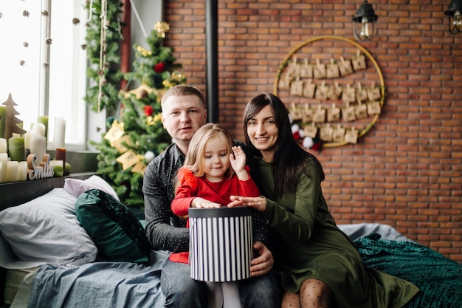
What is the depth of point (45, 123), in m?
2.912
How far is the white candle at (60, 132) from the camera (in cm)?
318.9
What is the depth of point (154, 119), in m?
4.305
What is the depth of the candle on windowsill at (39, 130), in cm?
278.1
